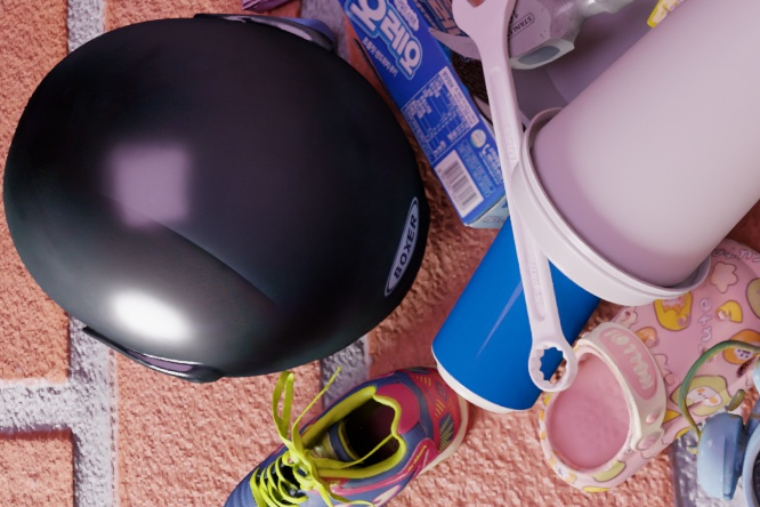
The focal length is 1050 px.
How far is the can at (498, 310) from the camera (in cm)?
67.7
